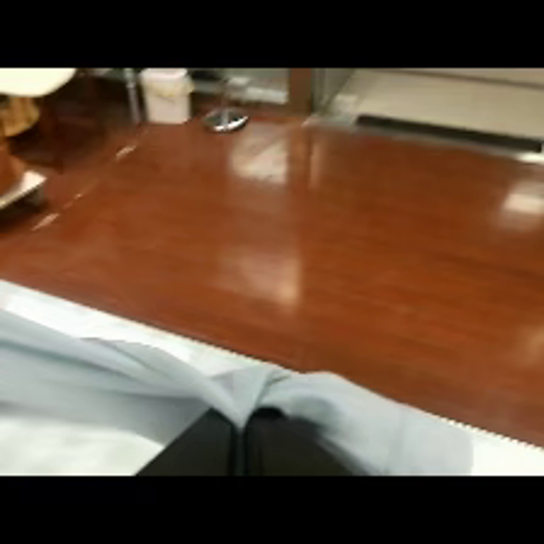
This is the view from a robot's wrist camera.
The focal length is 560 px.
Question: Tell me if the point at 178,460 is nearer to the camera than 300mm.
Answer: Yes.

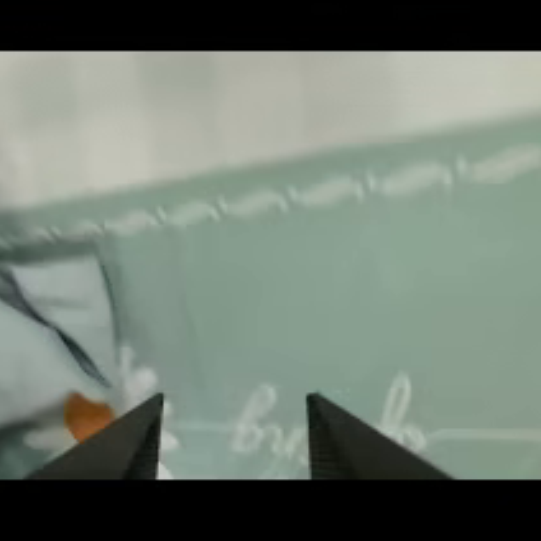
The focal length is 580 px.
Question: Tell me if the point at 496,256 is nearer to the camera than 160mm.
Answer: No.

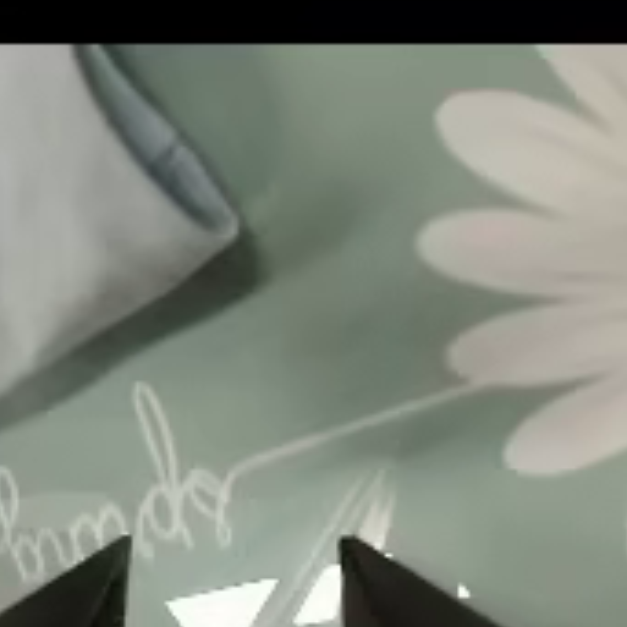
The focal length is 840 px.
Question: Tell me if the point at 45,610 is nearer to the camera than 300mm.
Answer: Yes.

